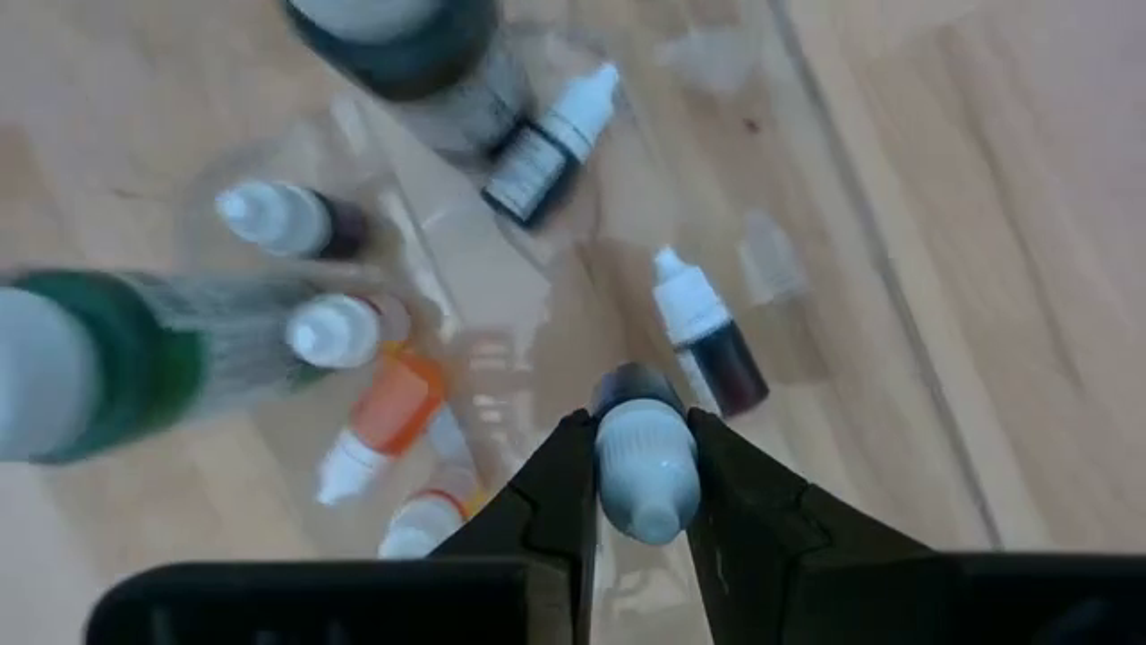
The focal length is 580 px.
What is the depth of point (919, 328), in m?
0.167
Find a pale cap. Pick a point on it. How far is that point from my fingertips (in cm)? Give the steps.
Where the fingertips would meet: at (631, 430), depth ≈ 11.0 cm
Pale cap: at (640, 461), depth ≈ 7.9 cm
Forward = object depth − fingertip depth = 7.9 − 11.0 = -3.1 cm
Right of the fingertips ≈ -0.2 cm
Down from the fingertips ≈ -0.1 cm
Total distance = √(forward² + right² + down²) = √((-3.1)² + (-0.2)² + (-0.1)²) = 3.1 cm
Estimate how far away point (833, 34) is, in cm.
16.1
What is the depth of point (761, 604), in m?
0.066
